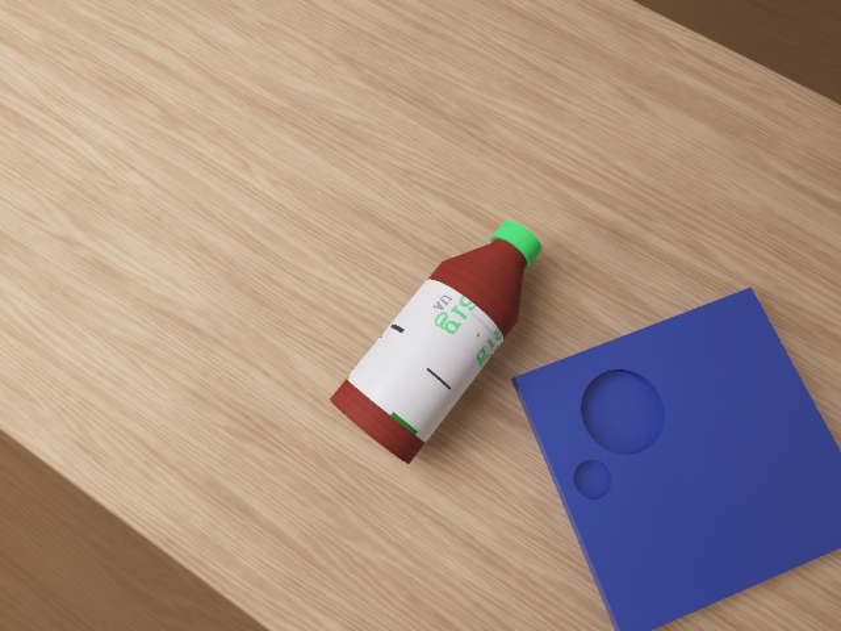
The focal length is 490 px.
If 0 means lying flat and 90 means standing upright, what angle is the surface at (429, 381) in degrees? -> 22 degrees.
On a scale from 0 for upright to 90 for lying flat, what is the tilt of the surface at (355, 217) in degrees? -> 90 degrees.
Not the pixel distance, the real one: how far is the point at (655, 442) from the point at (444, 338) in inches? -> 6 inches.
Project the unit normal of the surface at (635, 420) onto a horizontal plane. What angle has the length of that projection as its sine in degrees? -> 0 degrees.
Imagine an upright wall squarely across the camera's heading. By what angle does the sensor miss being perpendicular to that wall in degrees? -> 13 degrees.
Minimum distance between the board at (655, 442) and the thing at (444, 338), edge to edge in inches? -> 1 inch.
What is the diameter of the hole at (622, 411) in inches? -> 2 inches.
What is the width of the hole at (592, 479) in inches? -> 1 inch.
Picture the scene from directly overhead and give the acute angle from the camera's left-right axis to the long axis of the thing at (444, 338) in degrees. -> 52 degrees.
